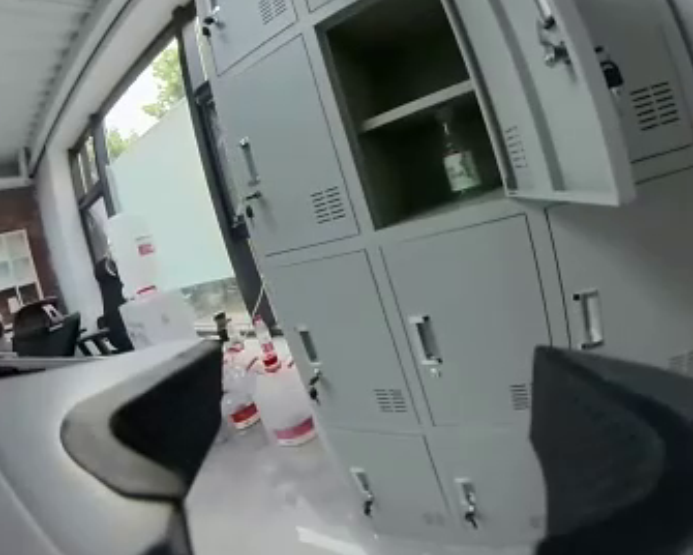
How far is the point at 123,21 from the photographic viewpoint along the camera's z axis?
1.375 m

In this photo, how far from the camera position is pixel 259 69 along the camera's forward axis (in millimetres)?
559

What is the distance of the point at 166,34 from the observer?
1618mm

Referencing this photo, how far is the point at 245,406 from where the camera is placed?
150.4 cm

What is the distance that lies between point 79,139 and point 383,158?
13.503ft

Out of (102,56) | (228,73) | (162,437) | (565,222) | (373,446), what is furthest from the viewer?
(102,56)

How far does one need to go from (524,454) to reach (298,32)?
98.6 centimetres

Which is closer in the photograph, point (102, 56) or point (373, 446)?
point (373, 446)

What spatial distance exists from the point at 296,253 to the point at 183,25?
1.969 m

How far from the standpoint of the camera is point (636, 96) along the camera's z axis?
0.289 metres

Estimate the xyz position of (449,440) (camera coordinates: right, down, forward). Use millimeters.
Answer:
(219, 366, 665)

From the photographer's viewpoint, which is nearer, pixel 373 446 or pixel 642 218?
pixel 642 218

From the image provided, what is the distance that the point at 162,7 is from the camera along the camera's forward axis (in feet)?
4.510

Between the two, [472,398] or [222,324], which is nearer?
[472,398]

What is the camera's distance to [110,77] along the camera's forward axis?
1.947 metres

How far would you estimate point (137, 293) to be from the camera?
164.0 cm

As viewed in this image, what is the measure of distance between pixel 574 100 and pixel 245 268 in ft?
5.977

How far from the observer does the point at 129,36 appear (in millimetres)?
1536

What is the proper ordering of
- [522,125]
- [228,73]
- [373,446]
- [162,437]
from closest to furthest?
1. [162,437]
2. [522,125]
3. [228,73]
4. [373,446]

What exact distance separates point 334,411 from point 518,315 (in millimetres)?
514

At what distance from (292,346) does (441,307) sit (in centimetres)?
39.3

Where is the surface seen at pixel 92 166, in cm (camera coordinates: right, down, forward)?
(-289.5, -107.0, 284.4)

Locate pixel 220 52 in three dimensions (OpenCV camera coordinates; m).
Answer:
(-0.316, -0.516, 0.593)
